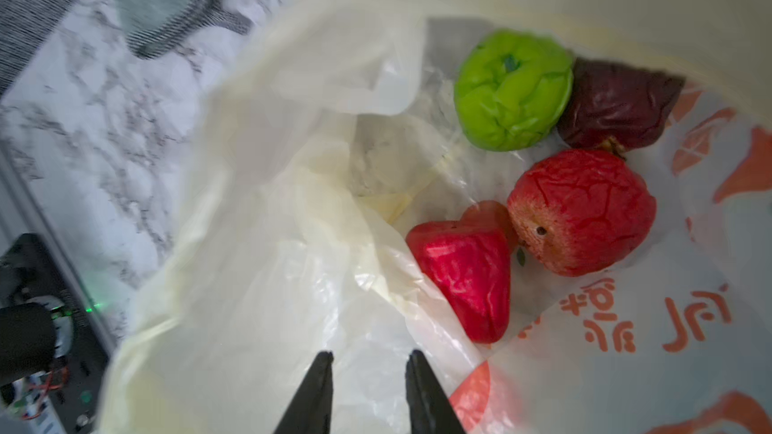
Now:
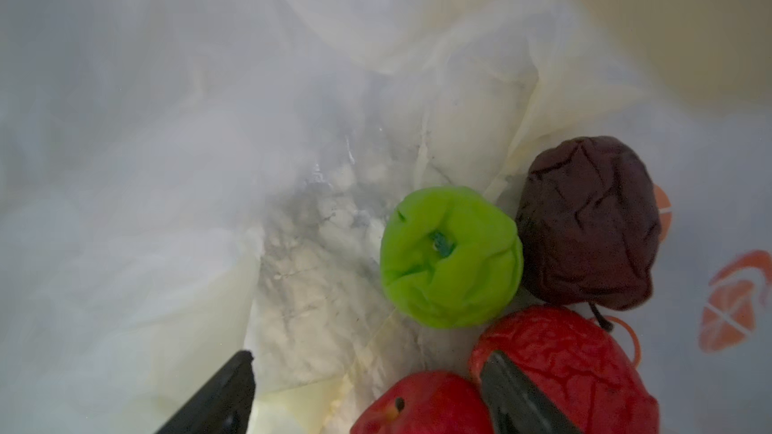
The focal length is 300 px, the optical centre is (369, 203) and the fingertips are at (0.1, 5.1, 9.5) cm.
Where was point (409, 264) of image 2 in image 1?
[482, 78]
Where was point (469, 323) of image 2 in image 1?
[516, 139]
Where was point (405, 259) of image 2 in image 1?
[481, 74]
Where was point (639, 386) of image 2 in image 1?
[642, 188]
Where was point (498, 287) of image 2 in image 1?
[546, 105]
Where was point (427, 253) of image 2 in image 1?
[497, 72]
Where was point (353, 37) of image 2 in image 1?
out of view
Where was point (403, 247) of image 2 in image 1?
[479, 64]
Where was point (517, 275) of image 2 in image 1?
[559, 99]
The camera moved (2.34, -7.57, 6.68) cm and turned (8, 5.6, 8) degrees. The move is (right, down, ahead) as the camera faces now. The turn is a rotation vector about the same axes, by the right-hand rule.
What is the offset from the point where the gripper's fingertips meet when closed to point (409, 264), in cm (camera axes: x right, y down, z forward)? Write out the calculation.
In image 1: (482, 78)
Lens distortion: small, but non-square pixels can throw off triangulation
Depth ≈ 13.3 cm
Right of the camera ≈ 1.8 cm
Down from the camera ≈ 2.5 cm
Offset = (right, down, depth) − fingertips = (1.8, 2.5, 13.3) − (0.1, 5.1, 9.5) = (1.7, -2.6, 3.8) cm
Between the fingers? no
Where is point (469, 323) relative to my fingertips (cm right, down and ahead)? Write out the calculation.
In image 1: (516, 139)
Lens distortion: small, but non-square pixels can throw off triangulation
Depth ≈ 13.4 cm
Right of the camera ≈ 4.5 cm
Down from the camera ≈ 5.0 cm
Offset = (right, down, depth) − fingertips = (4.5, 5.0, 13.4) − (0.1, 5.1, 9.5) = (4.4, -0.1, 3.9) cm
Between the fingers? no
